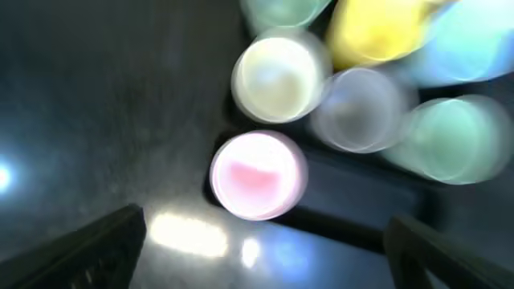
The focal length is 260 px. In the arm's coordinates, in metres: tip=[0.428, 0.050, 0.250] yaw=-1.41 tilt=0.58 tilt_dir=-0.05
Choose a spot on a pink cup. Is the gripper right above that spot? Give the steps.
Pink cup: pixel (257, 174)
Spot straight below the gripper: (240, 197)
Gap right in the image ≈ 0.016 m
Gap up in the image ≈ 0.022 m
Image right, in the arm's axes = (cos(yaw), sin(yaw)) = (cos(-1.41), sin(-1.41)) = (0.160, -0.987)
Image up, in the arm's axes = (-sin(yaw), cos(yaw)) = (0.987, 0.160)
Move = gap right × image right + gap up × image up = 0.016 × (0.160, -0.987) + 0.022 × (0.987, 0.160) = (0.024, -0.012) m
Goal = tip + move = (0.428, 0.050) + (0.024, -0.012) = (0.452, 0.038) m
Length of the move = √(0.024² + (-0.012)²) = 0.027 m
Lined up (within 0.02 m)? 0.027 ≥ 0.02, so no
